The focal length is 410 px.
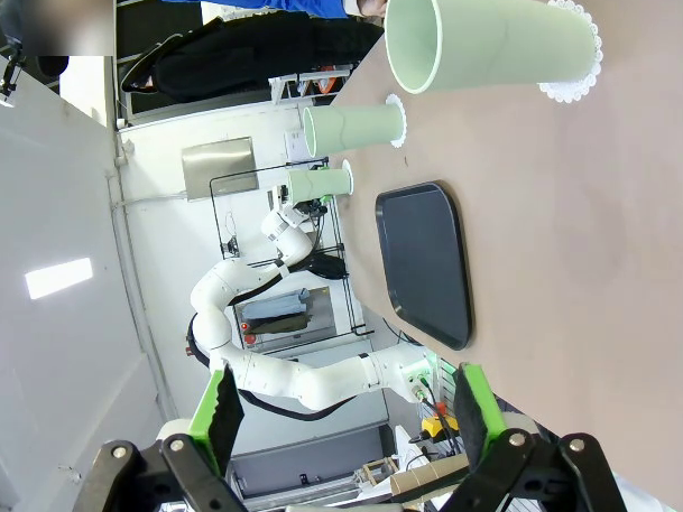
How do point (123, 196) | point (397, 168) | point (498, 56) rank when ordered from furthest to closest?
point (123, 196) > point (397, 168) > point (498, 56)

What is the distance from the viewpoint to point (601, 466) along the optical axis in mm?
79

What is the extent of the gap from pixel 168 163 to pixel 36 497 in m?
3.600

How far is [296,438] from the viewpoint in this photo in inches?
175.50

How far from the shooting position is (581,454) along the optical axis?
0.085m

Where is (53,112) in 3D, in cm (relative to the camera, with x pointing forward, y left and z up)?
(261.2, 237.0, 119.4)

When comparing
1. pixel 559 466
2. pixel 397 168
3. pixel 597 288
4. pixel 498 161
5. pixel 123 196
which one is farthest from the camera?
pixel 123 196

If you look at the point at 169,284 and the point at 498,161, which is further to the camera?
the point at 169,284

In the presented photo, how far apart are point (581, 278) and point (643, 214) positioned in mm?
100

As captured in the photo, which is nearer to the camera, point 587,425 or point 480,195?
point 587,425

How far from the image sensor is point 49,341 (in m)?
2.207

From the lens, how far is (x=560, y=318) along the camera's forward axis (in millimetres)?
380

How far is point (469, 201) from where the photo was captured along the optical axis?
0.520 meters

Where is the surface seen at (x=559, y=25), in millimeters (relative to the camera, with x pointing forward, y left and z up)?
(243, -165, 176)

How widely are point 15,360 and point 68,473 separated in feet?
2.660

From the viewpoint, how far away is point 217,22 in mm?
2052

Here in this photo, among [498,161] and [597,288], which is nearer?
[597,288]

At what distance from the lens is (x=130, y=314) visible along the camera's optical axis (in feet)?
12.427

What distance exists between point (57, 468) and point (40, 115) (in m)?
2.545

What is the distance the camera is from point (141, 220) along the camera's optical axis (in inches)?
163.43

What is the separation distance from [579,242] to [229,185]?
427.7 cm

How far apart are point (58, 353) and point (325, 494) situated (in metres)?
2.731

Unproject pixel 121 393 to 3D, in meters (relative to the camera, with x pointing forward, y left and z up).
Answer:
(3.101, 1.949, -1.214)
